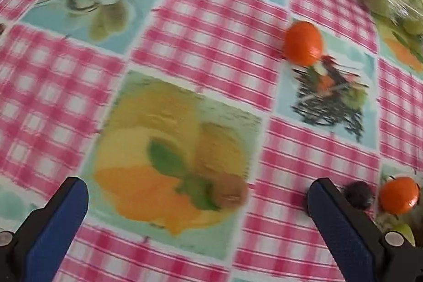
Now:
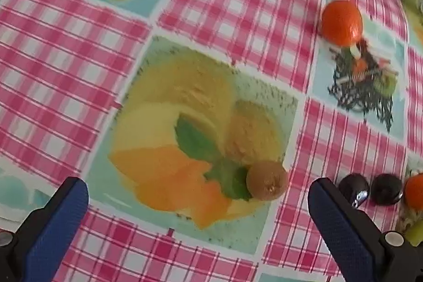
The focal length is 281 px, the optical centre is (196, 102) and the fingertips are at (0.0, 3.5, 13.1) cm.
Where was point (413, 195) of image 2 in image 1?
[389, 200]
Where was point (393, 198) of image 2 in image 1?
[363, 204]
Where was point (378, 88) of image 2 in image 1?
[346, 102]
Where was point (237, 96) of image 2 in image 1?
[203, 119]
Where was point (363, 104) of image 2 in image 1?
[330, 118]
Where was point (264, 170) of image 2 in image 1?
[224, 184]
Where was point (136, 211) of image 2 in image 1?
[116, 221]
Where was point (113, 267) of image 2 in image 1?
[97, 270]
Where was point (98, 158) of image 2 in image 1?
[83, 175]
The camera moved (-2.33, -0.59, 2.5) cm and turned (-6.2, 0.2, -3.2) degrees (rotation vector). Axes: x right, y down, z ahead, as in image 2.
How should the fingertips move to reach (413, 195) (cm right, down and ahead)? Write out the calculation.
Match in image 1: (389, 200)
Lens distortion: too large to triangulate
Estimated depth ≈ 17.4 cm
Right of the camera ≈ 18.3 cm
Down from the camera ≈ 7.8 cm
Offset = (right, down, depth) - fingertips = (18.3, 7.8, 17.4) - (0.0, 3.5, 13.1) = (18.3, 4.3, 4.3) cm
Would closing now pinch that exact spot? no
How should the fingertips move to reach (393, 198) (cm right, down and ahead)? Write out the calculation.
Match in image 1: (363, 204)
Lens distortion: too large to triangulate
Estimated depth ≈ 16.6 cm
Right of the camera ≈ 15.0 cm
Down from the camera ≈ 7.3 cm
Offset = (right, down, depth) - fingertips = (15.0, 7.3, 16.6) - (0.0, 3.5, 13.1) = (15.0, 3.8, 3.5) cm
Would closing now pinch that exact spot? no
